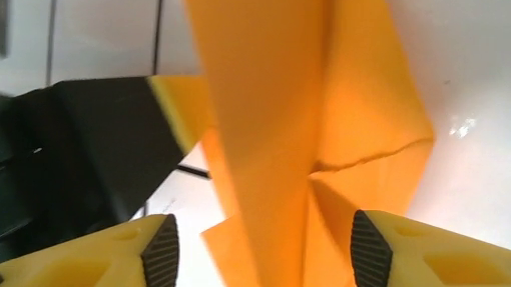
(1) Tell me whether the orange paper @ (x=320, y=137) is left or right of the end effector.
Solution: right
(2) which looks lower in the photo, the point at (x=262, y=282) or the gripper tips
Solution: the point at (x=262, y=282)
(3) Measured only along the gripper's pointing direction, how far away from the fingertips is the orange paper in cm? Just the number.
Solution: 7.0
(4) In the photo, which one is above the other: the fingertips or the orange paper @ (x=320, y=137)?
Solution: the orange paper @ (x=320, y=137)
